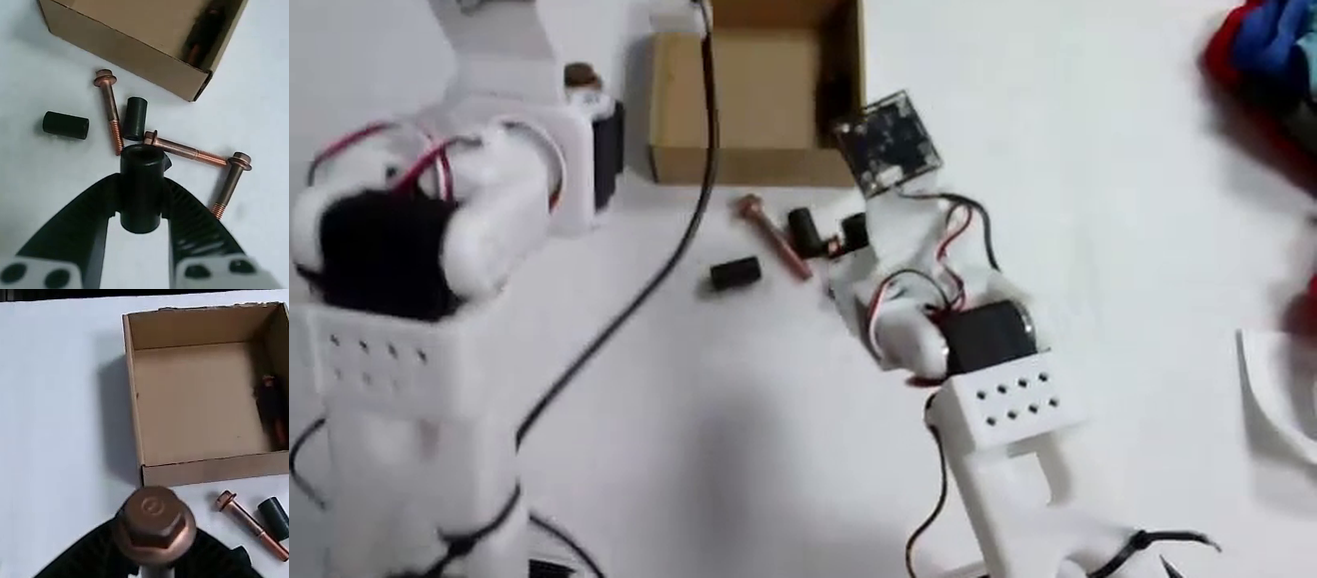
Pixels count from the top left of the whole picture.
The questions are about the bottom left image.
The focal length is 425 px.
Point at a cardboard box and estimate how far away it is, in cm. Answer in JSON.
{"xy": [220, 462], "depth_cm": 33.0}
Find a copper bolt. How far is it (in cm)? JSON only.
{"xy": [154, 522], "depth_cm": 10.4}
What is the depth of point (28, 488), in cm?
35.2
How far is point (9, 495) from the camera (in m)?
0.348
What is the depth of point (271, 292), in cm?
45.9
